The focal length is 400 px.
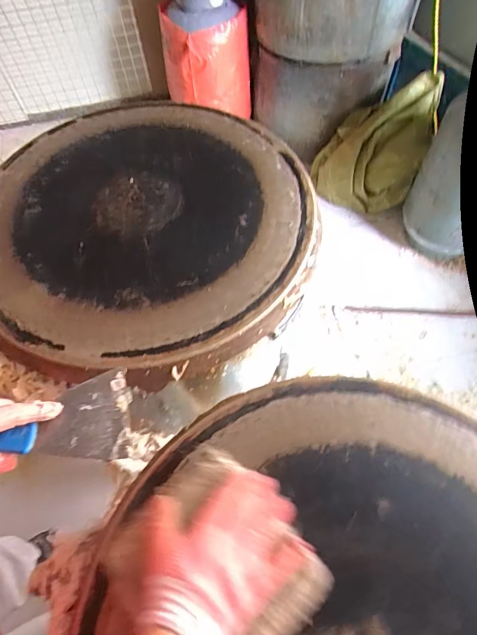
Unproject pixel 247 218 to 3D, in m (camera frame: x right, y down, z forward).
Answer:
(0.015, -0.157, 0.641)

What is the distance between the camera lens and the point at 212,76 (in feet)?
4.215

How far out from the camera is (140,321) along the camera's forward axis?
1.858 feet

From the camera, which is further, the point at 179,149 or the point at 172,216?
the point at 179,149

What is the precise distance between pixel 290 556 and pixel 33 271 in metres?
0.524

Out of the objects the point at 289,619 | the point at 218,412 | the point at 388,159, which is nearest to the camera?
the point at 289,619

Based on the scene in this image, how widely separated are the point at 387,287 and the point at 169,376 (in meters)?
0.955

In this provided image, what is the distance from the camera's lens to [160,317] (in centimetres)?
57.0

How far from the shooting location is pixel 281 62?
1.258 meters

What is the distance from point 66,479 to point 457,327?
122.0cm

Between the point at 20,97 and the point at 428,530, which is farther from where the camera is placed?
the point at 20,97

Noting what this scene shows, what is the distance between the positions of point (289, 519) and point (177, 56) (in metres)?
1.374

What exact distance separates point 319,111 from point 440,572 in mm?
1320

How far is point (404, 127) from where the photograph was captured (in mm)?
1246

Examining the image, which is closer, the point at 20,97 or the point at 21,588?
the point at 21,588

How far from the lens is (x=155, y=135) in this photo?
743 mm

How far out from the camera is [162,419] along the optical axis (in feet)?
2.773

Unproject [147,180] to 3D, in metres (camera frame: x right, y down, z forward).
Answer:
(-0.154, -0.234, 0.686)

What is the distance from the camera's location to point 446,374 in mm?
1166

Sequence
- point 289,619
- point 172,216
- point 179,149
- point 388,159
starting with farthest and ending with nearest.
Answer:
point 388,159 → point 179,149 → point 172,216 → point 289,619

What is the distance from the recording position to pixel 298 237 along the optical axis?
0.633 m

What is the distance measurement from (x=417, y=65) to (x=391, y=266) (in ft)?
2.141

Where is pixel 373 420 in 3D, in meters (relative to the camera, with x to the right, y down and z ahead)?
(0.165, 0.126, 0.494)
